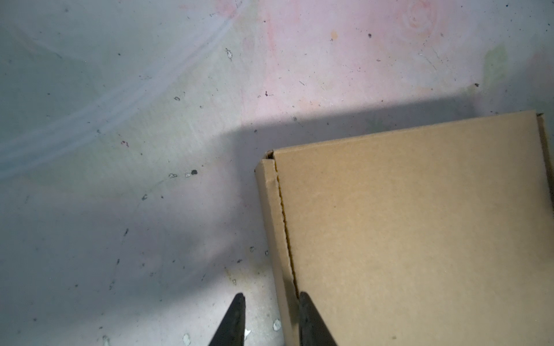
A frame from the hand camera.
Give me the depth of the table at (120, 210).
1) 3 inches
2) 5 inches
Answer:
2
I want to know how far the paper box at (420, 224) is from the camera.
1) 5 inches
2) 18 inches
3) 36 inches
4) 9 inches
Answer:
1
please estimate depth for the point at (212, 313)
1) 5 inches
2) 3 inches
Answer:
1
